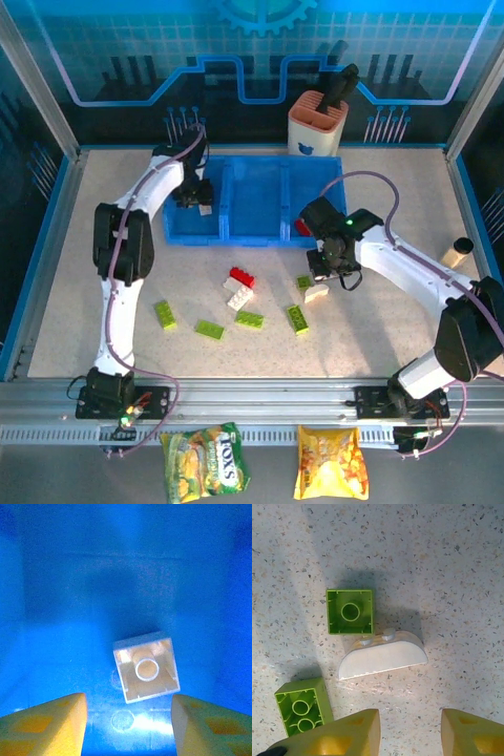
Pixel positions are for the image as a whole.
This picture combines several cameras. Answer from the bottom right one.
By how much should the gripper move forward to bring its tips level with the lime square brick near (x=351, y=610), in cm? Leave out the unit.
9.6
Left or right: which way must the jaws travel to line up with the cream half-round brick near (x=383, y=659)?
left
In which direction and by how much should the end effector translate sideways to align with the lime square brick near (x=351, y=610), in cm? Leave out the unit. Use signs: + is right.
-4.2
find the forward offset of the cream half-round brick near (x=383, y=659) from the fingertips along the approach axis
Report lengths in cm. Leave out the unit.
7.3
